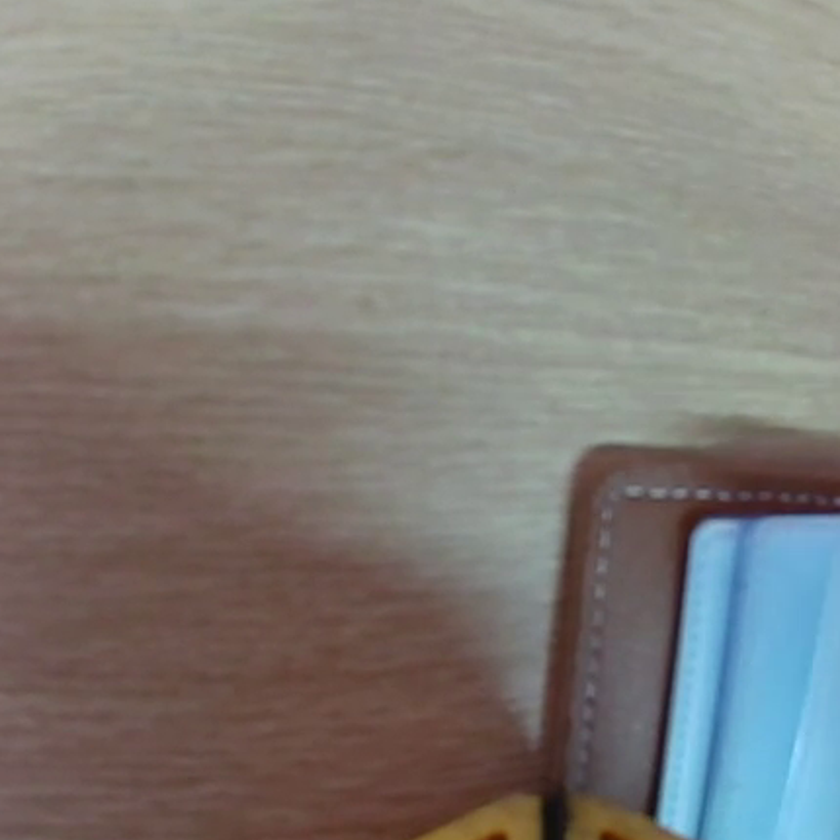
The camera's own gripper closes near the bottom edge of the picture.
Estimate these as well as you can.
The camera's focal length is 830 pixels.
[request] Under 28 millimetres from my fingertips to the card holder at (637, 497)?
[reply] No
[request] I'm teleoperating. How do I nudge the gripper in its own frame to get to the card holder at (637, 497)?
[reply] Right by 9 millimetres, up by 33 millimetres, forward by 23 millimetres
